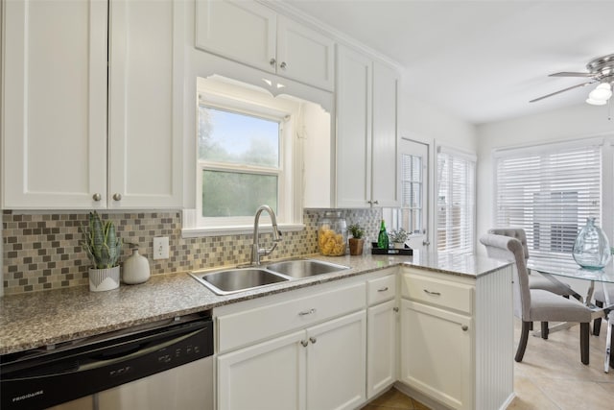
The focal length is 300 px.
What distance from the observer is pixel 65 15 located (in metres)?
1.18

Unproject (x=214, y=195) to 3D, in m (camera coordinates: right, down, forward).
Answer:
(-0.62, -0.06, 2.03)

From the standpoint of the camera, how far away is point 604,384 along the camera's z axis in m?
2.19

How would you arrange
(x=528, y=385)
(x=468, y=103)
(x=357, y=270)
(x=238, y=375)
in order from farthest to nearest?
1. (x=468, y=103)
2. (x=528, y=385)
3. (x=357, y=270)
4. (x=238, y=375)

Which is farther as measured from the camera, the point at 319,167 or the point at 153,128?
the point at 319,167

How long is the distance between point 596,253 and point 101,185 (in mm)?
3397

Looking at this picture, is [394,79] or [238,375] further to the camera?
[394,79]

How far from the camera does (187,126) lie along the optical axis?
1520mm

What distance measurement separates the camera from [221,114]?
2.07 metres

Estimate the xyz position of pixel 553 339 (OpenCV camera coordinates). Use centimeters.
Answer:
(237, 129, 290)

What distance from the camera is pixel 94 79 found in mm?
1243

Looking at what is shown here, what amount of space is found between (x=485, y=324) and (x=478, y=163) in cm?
340

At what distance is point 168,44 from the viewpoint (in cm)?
142

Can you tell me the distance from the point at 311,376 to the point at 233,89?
1.83 metres

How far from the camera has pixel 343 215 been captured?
2641mm

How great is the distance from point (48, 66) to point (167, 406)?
4.43ft

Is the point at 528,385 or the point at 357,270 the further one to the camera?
the point at 528,385

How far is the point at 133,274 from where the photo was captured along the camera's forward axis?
1.46 m

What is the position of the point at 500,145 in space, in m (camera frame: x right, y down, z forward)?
(2.73, -0.84, 4.26)

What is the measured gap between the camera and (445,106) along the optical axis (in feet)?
12.0

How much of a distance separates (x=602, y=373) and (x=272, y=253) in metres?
2.71

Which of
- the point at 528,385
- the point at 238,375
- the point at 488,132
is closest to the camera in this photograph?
the point at 238,375

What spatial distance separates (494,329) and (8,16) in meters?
2.73
